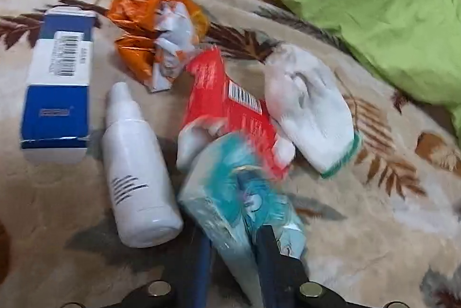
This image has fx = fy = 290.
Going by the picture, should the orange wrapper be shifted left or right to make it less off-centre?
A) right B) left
A
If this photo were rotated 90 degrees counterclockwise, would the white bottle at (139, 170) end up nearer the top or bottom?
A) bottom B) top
A
